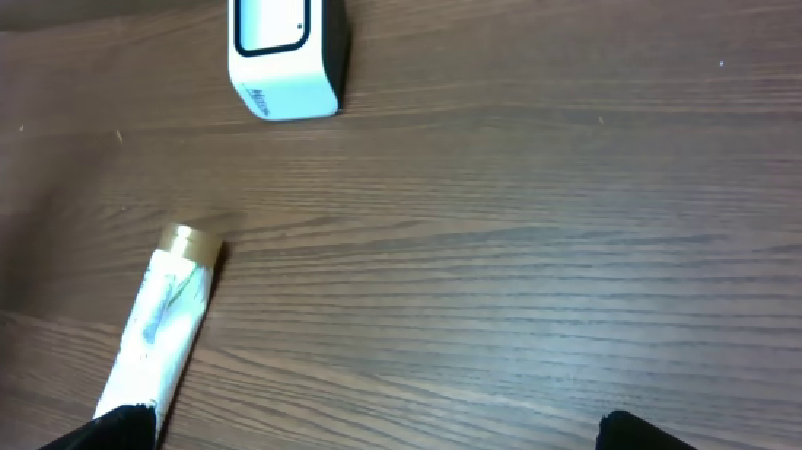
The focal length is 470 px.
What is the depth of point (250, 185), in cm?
43.6
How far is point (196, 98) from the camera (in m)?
0.497
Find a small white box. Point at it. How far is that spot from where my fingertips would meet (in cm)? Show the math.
Where the fingertips would meet: at (373, 433), depth: about 9.5 cm
Small white box: at (289, 34), depth: about 38.1 cm
Forward = object depth - fingertip depth = 38.1 - 9.5 = 28.6 cm
Right of the fingertips: about -6.9 cm
Down from the fingertips: about -21.8 cm
Distance = sqrt(forward^2 + right^2 + down^2) = sqrt(28.6^2 + (-6.9)^2 + (-21.8)^2) = 36.6 cm
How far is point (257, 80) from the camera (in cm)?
39.7
